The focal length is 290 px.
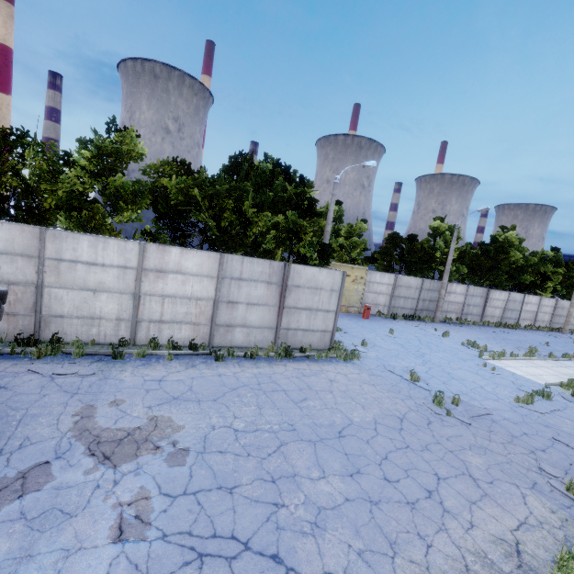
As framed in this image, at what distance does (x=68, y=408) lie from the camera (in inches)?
262

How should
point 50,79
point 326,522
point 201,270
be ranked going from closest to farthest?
point 326,522 < point 201,270 < point 50,79

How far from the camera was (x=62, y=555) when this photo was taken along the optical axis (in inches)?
149

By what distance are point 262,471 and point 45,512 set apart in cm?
334

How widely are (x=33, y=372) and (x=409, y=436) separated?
1007 cm

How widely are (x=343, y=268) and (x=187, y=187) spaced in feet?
45.2

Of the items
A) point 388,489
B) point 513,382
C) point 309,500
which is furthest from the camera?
point 513,382

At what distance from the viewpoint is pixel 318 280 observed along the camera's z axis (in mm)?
12882

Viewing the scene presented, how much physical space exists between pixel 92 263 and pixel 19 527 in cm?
749

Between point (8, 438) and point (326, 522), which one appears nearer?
point (326, 522)

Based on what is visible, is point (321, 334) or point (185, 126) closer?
point (321, 334)

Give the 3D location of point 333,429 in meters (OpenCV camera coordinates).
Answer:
(1.19, 3.62, 7.49)

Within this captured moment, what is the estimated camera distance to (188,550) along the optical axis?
4.08 meters

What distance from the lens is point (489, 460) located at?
23.7ft

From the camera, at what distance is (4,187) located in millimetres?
10360

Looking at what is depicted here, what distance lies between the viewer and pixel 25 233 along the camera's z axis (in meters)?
8.98

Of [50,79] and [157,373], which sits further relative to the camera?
[50,79]

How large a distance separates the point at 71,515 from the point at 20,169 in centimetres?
1184

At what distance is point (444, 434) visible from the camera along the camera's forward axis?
806cm

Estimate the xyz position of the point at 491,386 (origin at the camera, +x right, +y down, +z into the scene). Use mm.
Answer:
(8716, 4221, 12489)

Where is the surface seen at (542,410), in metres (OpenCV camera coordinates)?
(9.28, 4.50, 10.66)

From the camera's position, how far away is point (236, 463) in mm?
5809

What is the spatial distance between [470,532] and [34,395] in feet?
30.8
